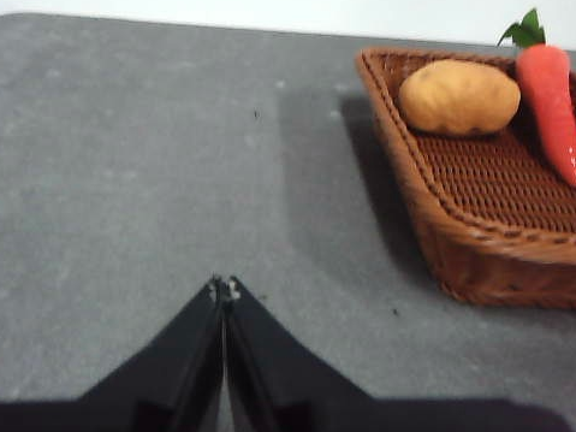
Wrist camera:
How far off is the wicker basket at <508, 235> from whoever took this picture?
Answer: It's about 10.1 inches away.
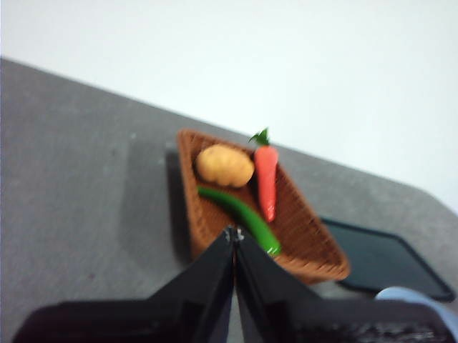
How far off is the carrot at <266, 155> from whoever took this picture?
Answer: It's about 21.4 inches away.
